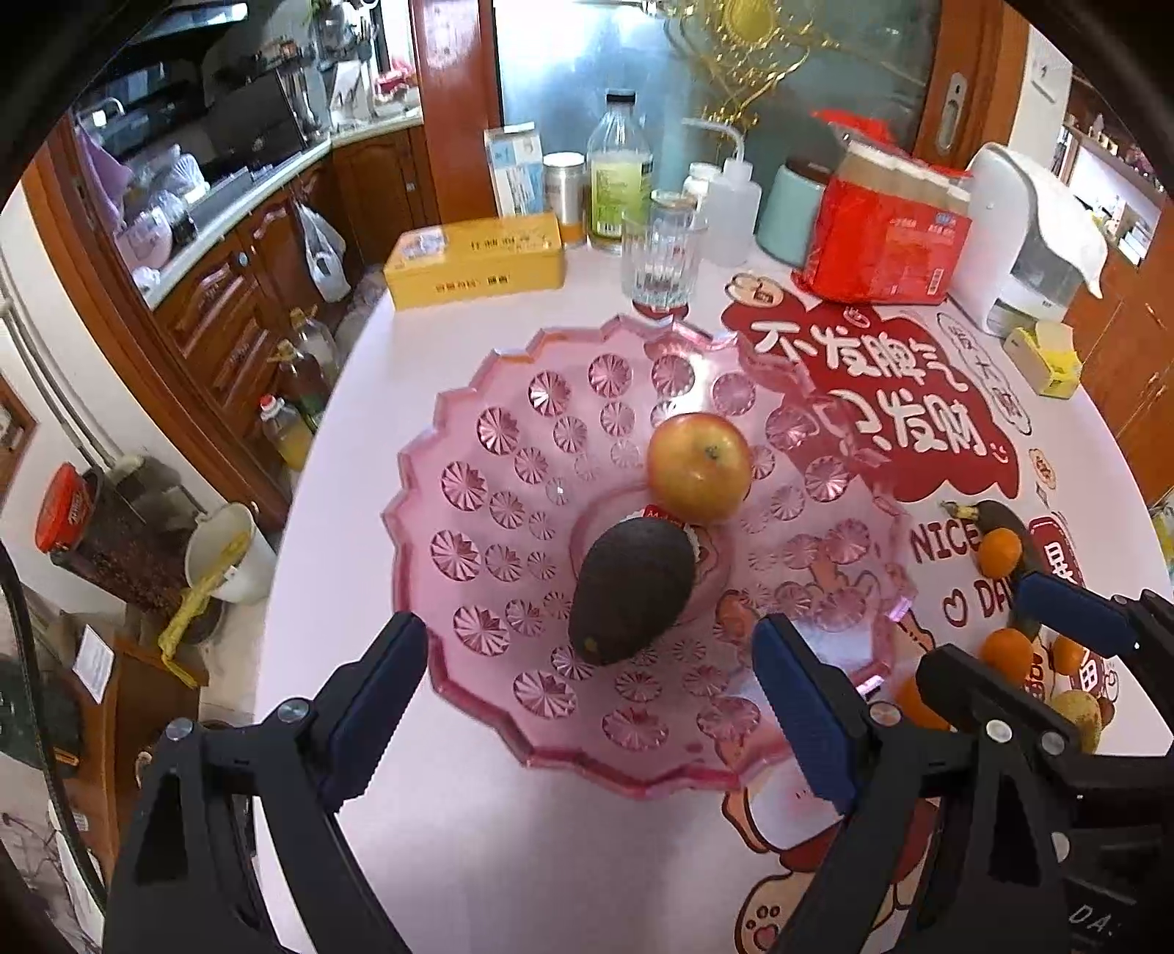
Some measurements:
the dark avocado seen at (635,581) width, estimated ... 2 inches
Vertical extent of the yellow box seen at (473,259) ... 2 inches
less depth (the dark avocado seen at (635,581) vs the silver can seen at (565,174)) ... The dark avocado
